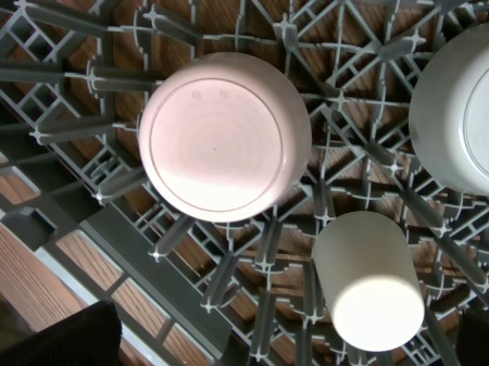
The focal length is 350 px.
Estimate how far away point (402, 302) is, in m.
0.21
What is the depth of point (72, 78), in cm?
29.0
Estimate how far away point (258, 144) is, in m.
0.21
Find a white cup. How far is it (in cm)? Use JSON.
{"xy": [365, 266], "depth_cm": 21.7}
